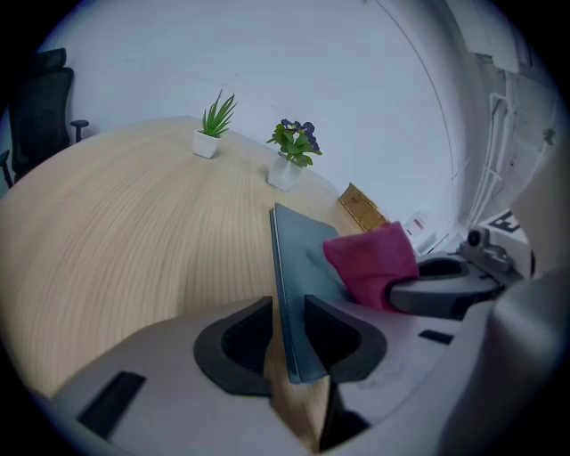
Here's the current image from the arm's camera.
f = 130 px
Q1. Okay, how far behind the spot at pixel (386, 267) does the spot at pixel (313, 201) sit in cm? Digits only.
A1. 28.7

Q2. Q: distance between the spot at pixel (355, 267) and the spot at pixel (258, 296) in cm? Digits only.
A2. 9.8

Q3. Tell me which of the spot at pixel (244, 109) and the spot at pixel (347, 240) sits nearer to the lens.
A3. spot at pixel (347, 240)

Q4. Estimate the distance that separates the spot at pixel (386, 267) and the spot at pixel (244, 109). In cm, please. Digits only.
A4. 90.4

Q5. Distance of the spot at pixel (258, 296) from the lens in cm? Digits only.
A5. 11.3

